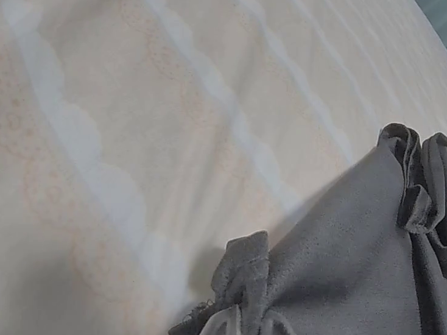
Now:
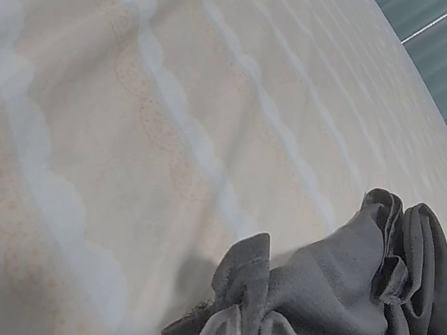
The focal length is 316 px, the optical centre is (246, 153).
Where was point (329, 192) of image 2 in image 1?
[343, 125]
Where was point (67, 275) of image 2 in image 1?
[86, 194]
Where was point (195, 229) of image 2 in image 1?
[210, 152]
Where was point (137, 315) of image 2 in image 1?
[158, 234]
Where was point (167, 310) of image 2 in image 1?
[186, 230]
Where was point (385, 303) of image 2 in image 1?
[410, 232]
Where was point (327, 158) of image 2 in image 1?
[339, 93]
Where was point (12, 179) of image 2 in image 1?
[28, 108]
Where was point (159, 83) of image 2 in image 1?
[164, 21]
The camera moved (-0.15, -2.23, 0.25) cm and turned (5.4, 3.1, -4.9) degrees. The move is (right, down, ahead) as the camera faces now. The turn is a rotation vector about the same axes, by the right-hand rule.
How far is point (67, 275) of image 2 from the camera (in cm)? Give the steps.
In image 1: (86, 194)
Lens distortion: too large to triangulate
Depth ≈ 9.3 cm
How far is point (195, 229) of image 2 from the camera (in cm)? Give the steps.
In image 1: (210, 152)
Lens distortion: small
With the camera's turn undone = (210, 152) rotated by (-5.4, -3.1, 4.9) degrees = (191, 178)
Shift in y = 178 - 229 = -51 px
Pixels from centre = 178 - 153 = 25 px
Depth = (focal length × move down - pixels from centre × move ahead) / shift = (316 × (-2.23) - 25 × 0.25) / (-51) = (-704.68 - 6.25) / (-51) = -710.93 / (-51) = 13.9 cm
